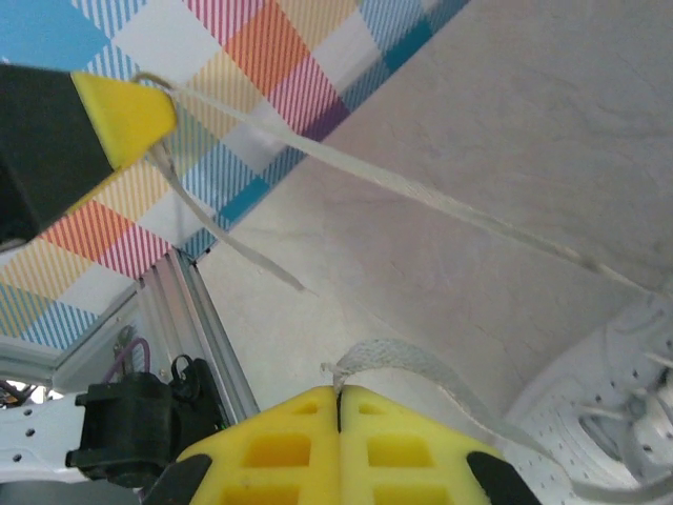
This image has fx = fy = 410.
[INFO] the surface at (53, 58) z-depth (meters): 0.43
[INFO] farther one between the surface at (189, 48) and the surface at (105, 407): surface at (189, 48)
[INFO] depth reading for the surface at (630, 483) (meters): 0.22
